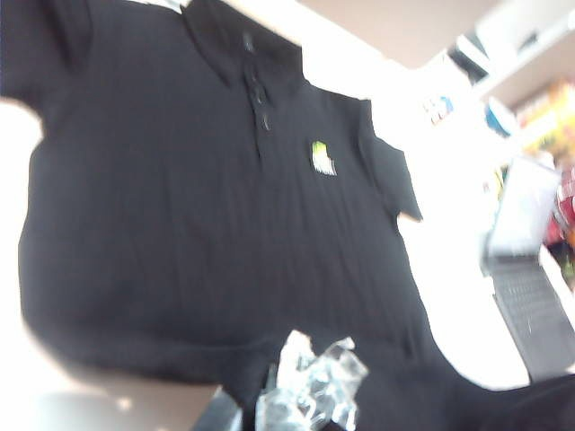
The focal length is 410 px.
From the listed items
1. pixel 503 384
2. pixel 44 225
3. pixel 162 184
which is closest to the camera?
pixel 44 225

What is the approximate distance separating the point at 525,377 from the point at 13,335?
0.734 metres

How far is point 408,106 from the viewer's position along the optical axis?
92.9 centimetres

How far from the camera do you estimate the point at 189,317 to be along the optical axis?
34.9cm

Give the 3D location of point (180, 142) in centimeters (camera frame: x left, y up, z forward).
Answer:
(12.3, 7.9, 43.6)

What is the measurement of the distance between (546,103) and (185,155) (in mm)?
1043

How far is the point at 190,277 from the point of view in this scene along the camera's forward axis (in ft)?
1.207

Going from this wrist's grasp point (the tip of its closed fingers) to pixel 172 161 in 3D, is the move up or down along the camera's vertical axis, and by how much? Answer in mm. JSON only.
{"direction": "up", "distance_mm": 95}

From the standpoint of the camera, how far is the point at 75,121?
0.369m

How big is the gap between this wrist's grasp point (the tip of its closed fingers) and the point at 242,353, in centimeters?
28.5

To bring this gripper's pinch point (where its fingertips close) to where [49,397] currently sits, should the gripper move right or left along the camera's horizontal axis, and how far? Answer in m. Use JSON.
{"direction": "left", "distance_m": 0.150}

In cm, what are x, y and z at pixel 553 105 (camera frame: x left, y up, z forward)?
(-67.5, 29.0, 106.9)

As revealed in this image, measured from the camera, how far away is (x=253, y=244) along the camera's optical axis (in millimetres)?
435

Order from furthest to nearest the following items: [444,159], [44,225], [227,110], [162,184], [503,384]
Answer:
[444,159], [503,384], [227,110], [162,184], [44,225]

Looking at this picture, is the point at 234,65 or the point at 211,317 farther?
the point at 234,65

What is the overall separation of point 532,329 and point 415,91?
0.591 m

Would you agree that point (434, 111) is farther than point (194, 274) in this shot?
Yes

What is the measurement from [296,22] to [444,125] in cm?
43.7

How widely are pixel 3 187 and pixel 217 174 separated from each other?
0.647 ft

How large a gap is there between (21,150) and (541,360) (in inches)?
32.27

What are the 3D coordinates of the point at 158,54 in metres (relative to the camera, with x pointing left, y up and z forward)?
(0.160, 0.191, 0.482)

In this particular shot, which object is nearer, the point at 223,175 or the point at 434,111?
the point at 223,175

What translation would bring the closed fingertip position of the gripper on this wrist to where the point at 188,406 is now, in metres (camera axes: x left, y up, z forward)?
(0.073, -0.109, 0.222)

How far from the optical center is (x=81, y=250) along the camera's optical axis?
1.046 feet

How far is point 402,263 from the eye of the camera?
60.7 cm

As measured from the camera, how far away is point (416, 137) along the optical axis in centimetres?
87.6

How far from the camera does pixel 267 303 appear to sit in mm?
408
